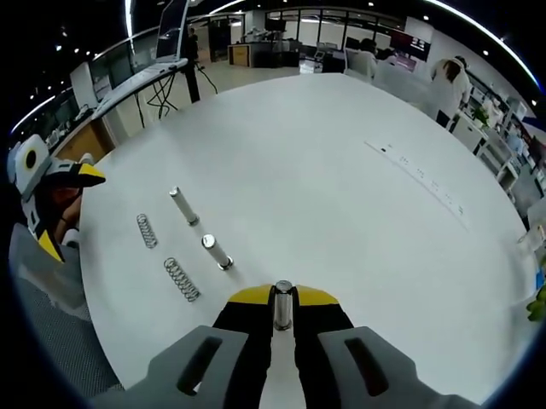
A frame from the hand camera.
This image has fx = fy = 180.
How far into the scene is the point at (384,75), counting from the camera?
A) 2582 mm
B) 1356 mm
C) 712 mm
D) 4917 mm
C
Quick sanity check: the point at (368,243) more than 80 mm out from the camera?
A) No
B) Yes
B
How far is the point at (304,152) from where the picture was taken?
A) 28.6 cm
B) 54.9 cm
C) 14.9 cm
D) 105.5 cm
A
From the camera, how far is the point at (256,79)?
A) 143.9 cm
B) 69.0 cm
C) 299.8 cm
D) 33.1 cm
C
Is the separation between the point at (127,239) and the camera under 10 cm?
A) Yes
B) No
B
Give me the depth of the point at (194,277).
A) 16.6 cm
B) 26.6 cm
A
